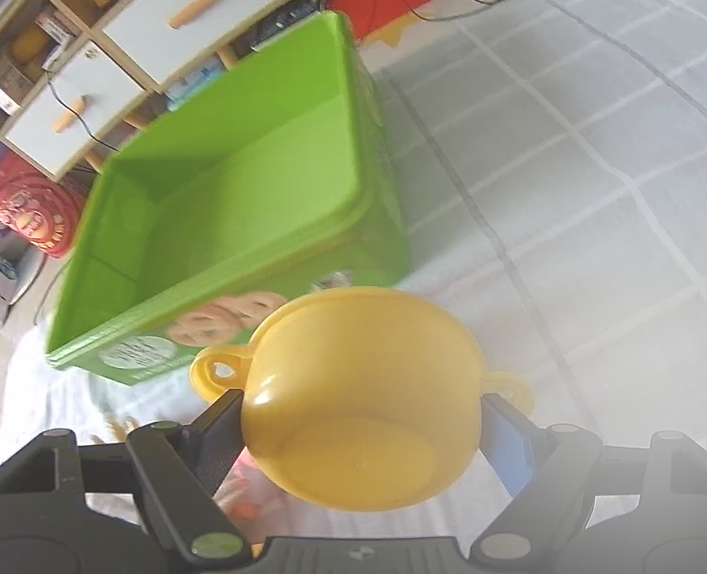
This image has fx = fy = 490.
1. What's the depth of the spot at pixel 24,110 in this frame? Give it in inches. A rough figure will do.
36 in.
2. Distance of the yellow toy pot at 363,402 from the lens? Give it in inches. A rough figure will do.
4 in.
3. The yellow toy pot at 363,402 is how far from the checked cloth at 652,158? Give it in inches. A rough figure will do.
8 in.
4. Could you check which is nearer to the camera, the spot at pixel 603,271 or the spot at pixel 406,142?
The spot at pixel 603,271.
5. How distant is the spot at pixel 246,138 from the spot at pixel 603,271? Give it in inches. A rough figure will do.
12 in.
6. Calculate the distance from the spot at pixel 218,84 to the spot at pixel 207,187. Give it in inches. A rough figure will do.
3 in.
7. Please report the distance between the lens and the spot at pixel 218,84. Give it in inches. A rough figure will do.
13 in.
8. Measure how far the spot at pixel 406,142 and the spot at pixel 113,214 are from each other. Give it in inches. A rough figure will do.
10 in.
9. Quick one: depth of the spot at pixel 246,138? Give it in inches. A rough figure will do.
15 in.
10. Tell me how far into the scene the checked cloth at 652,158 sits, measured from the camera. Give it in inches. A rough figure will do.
8 in.
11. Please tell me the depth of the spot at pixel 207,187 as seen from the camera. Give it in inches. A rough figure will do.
15 in.
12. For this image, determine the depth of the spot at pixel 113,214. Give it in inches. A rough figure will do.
15 in.
